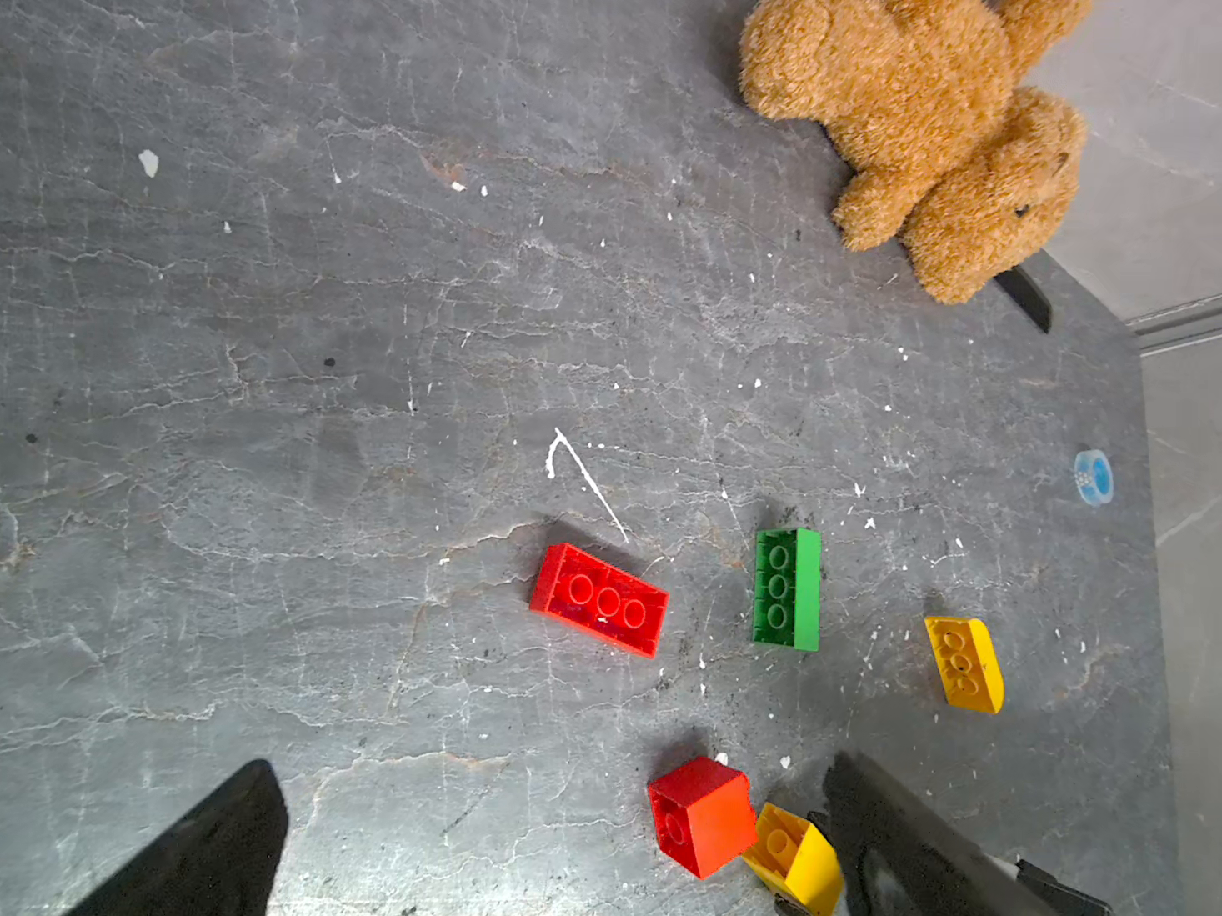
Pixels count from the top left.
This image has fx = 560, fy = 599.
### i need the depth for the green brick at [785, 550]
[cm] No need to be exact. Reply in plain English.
The green brick at [785, 550] sits 33 cm from the camera.

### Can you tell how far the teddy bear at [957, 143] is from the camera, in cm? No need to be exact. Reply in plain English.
The camera is separated from the teddy bear at [957, 143] by 40 cm.

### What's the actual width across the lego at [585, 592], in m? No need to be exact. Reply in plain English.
The span of the lego at [585, 592] from edge to edge is 0.03 m.

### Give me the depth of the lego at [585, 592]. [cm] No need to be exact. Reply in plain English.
From the viewpoint of this photo, the lego at [585, 592] is 26 cm away.

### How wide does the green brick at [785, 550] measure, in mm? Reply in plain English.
The width of the green brick at [785, 550] is 36 mm.

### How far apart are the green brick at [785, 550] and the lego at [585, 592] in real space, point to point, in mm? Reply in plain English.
distance from the green brick at [785, 550] to the lego at [585, 592] is roughly 136 mm

